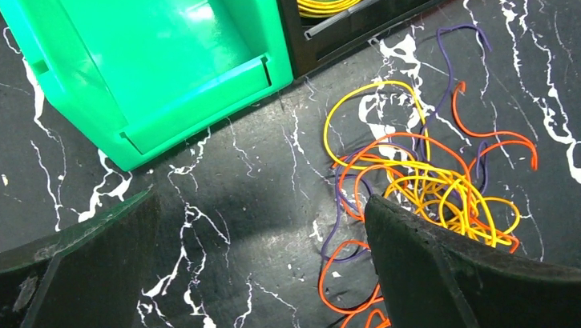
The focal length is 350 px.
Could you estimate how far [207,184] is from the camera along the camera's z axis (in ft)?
0.794

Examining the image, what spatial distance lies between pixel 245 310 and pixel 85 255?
182 millimetres

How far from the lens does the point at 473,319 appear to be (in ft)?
0.247

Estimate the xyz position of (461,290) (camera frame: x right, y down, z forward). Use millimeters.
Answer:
(38, 28, 80)

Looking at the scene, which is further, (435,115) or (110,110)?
(435,115)

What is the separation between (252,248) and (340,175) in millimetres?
82

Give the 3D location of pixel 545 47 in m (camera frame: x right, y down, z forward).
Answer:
(0.198, -0.091, 0.280)

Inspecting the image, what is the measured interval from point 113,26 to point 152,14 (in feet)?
0.092

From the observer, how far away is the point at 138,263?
121 mm

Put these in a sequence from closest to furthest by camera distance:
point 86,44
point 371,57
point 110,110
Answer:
point 110,110, point 86,44, point 371,57

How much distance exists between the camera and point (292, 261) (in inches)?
9.90

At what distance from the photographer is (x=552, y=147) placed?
0.282m

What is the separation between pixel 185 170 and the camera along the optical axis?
0.240 m

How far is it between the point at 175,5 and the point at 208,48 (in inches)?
1.51

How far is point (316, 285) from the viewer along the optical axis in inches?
10.02

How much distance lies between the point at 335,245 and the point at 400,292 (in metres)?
0.144

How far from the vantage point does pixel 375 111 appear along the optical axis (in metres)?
0.260

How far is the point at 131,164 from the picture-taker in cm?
20.0

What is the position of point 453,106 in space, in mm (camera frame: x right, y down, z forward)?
(123, -44, 268)

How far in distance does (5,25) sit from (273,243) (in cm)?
24.1

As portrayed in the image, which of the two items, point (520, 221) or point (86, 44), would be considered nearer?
point (86, 44)

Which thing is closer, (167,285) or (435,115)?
(167,285)

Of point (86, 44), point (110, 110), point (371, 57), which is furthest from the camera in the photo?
point (371, 57)
